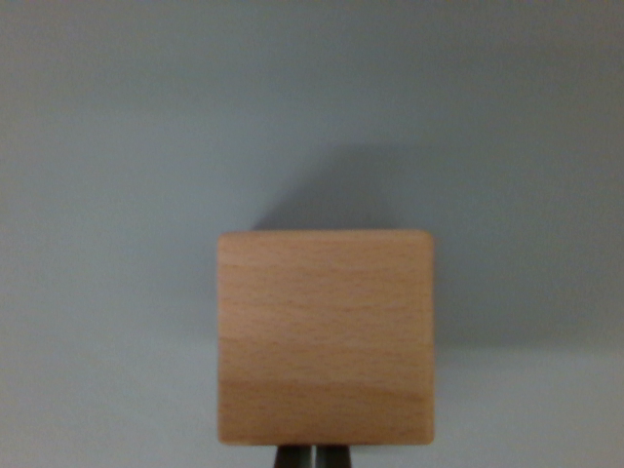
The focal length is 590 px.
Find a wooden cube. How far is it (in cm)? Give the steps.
Position in the image: (325, 337)
Edge pixels: (218, 349), (433, 349)
Size in pixels = 433 - 218 = 215 px
Real size ≈ 4.2 cm
Distance = focal length * real size / size in pixels = 590 * 4.2 / 215 = 11.5 cm
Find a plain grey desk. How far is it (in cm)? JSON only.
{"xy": [117, 146], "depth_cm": 15.8}
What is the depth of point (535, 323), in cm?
15.8
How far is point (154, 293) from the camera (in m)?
0.160
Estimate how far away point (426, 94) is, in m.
0.156
